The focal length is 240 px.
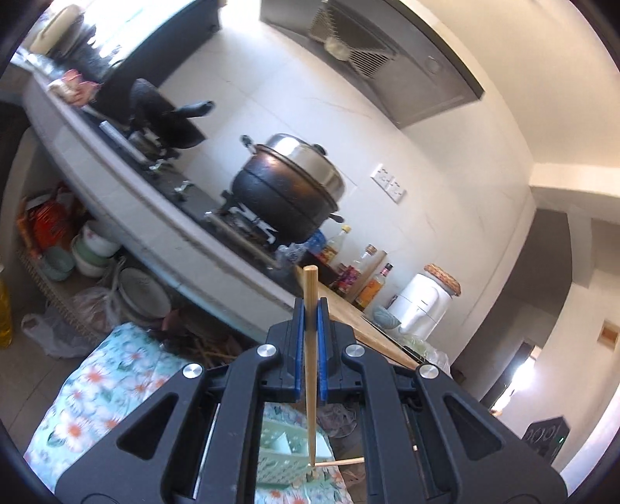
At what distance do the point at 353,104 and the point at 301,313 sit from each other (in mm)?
1068

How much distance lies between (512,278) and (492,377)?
1.789 metres

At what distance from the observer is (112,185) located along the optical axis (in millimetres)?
284

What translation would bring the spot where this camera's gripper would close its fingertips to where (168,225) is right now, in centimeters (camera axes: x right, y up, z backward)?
(-22.4, 6.7, -19.4)

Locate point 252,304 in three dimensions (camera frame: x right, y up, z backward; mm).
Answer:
(-97, -97, -379)

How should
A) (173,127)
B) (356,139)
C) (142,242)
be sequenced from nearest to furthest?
(142,242) → (173,127) → (356,139)

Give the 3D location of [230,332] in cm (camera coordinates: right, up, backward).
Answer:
(-27.8, -29.3, -74.4)

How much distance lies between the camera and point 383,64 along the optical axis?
2.283ft

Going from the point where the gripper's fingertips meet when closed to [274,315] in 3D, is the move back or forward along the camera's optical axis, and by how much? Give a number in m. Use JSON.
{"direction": "forward", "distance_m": 0.261}

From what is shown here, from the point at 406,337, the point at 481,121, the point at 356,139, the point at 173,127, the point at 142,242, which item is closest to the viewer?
the point at 142,242

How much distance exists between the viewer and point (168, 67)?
644 mm

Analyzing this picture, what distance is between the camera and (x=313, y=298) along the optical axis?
11.6cm

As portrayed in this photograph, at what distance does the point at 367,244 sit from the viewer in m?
1.045

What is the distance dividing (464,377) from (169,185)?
16.427 feet

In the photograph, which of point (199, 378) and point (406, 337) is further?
point (406, 337)

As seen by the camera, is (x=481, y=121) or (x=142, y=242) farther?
(x=481, y=121)

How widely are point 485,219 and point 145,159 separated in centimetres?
169.9

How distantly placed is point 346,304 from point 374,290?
0.968 feet

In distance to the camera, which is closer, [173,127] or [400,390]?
[400,390]

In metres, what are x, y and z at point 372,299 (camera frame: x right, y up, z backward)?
(0.274, -0.235, -1.025)

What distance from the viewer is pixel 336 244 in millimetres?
950

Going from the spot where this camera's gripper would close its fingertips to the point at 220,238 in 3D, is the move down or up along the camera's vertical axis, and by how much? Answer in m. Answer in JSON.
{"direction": "up", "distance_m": 0.050}

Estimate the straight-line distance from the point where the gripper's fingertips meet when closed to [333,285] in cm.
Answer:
77.4

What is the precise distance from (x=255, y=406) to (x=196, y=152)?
38.53 inches

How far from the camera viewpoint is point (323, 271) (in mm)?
789

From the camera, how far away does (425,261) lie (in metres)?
1.150

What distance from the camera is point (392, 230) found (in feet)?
3.500
